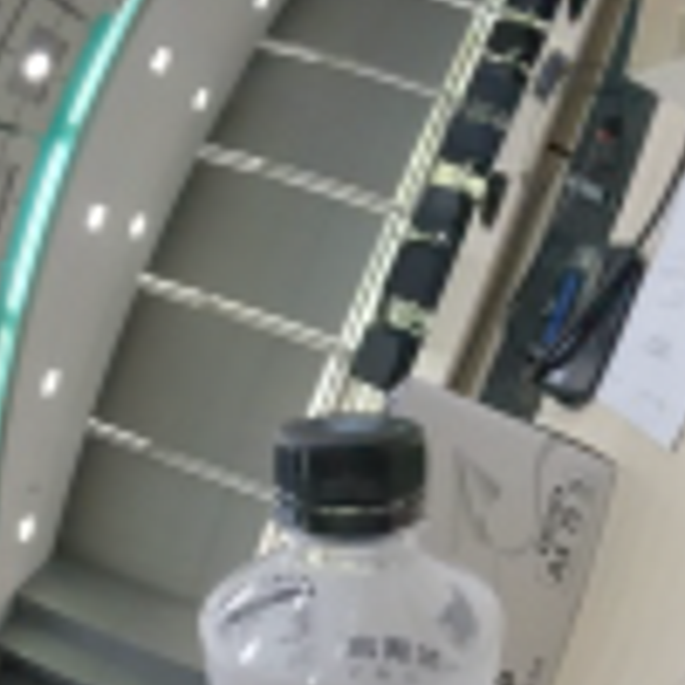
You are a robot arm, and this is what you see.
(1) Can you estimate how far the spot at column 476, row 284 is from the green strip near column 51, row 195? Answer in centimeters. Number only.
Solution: 275
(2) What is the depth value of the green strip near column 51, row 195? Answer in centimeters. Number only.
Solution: 336
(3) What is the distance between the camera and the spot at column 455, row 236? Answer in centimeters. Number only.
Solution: 509
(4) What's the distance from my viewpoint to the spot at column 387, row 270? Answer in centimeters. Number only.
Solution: 542
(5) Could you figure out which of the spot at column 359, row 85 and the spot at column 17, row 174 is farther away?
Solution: spot at column 359, row 85
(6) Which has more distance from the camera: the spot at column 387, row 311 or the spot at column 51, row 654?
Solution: spot at column 387, row 311
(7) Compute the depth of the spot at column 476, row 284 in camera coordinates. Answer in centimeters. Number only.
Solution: 196
